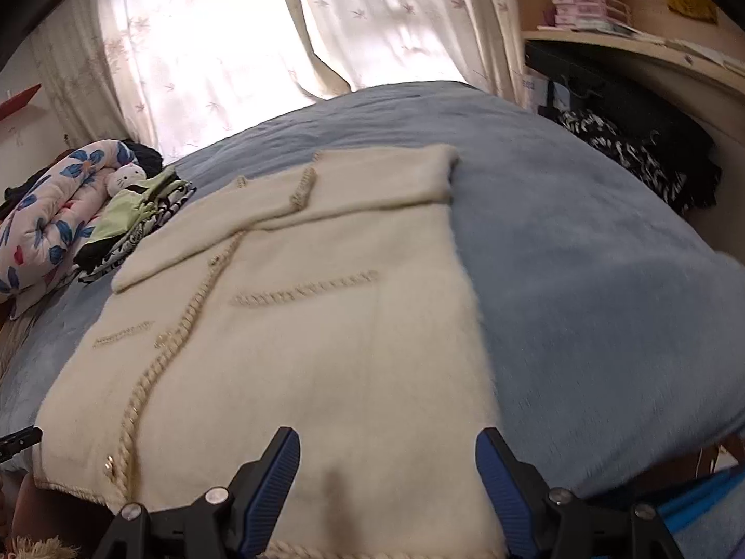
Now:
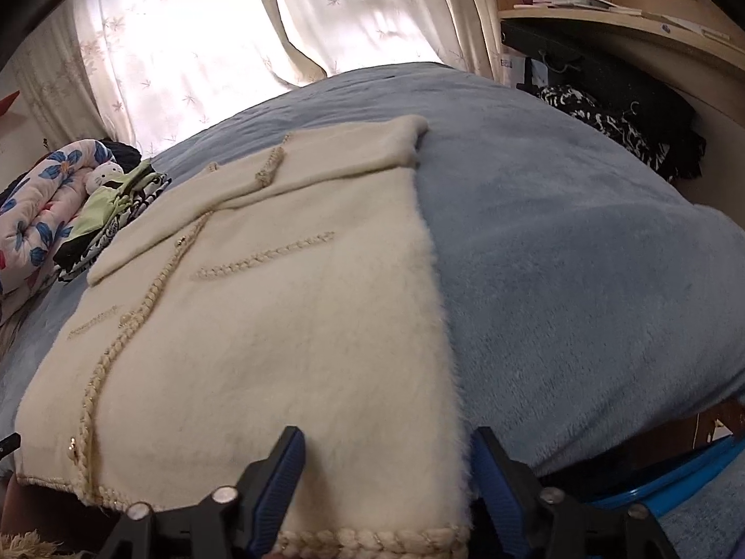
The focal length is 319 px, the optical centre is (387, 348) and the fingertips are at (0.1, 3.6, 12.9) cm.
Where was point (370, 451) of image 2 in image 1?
[425, 489]
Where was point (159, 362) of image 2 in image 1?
[206, 392]
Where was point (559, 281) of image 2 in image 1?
[588, 343]
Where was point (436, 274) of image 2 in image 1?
[483, 332]
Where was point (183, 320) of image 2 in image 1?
[227, 349]
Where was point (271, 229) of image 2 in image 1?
[311, 259]
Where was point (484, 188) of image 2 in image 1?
[518, 233]
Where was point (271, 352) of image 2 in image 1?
[330, 397]
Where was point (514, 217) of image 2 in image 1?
[546, 268]
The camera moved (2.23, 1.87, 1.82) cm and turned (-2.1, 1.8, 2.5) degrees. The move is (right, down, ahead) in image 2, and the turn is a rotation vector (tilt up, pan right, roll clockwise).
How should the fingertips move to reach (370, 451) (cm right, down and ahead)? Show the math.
Same point in image 1: (425, 489)
Lens distortion: too large to triangulate
Depth by eye ≈ 11.3 cm
Right of the camera ≈ -0.6 cm
Down from the camera ≈ 3.8 cm
Offset = (right, down, depth) - fingertips = (-0.6, 3.8, 11.3) - (0.1, 3.6, 12.9) = (-0.7, 0.2, -1.6) cm
Would the fingertips close on that exact spot? yes
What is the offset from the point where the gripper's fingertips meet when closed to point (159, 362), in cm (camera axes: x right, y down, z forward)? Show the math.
Same point in image 1: (206, 392)
Lens distortion: too large to triangulate
Depth by eye ≈ 17.3 cm
Right of the camera ≈ -15.2 cm
Down from the camera ≈ 1.0 cm
Offset = (right, down, depth) - fingertips = (-15.2, 1.0, 17.3) - (0.1, 3.6, 12.9) = (-15.3, -2.6, 4.4) cm
Would the fingertips close on that exact spot? no
